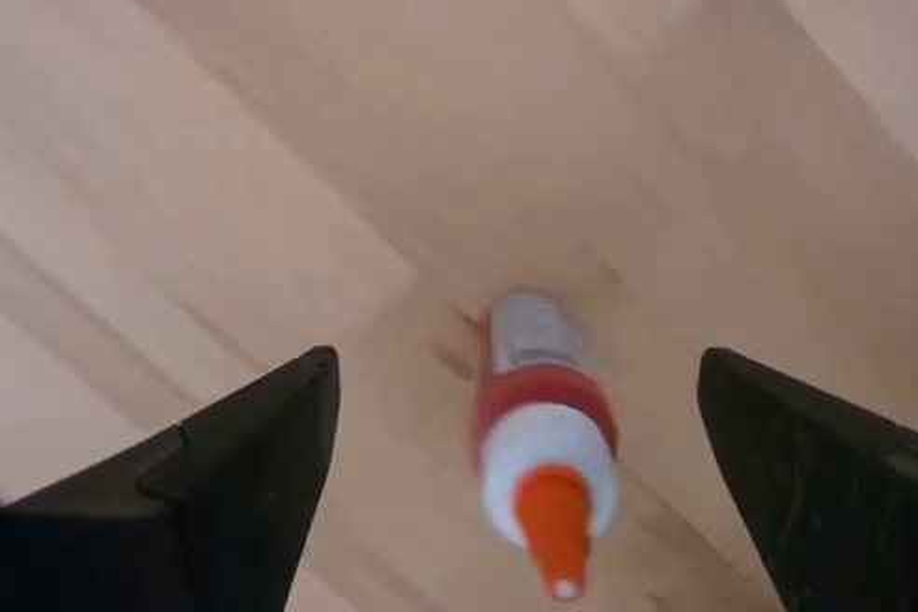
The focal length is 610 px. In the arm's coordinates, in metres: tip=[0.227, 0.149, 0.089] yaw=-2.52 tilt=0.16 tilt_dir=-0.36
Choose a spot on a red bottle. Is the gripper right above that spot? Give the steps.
Red bottle: pixel (532, 430)
Where the gripper would land: (535, 265)
Gap right in the picture ~ -0.001 m
Gap up in the picture ~ -0.018 m
Picture right, in the arm's axes = (cos(yaw), sin(yaw)) = (cos(-2.52), sin(-2.52)) = (-0.813, -0.582)
Picture up, in the arm's axes = (-sin(yaw), cos(yaw)) = (0.582, -0.813)
Move = gap right * picture right + gap up * picture up = -0.001 * (-0.813, -0.582) + (-0.018) * (0.582, -0.813) = (-0.010, 0.015) m
Target = tip + move = (0.227, 0.149) + (-0.010, 0.015) = (0.217, 0.164) m
Distance to move = sqrt((-0.010)**2 + 0.015**2) = 0.018 m
Lined up (within 0.02 m)? 0.018 < 0.02, so yes
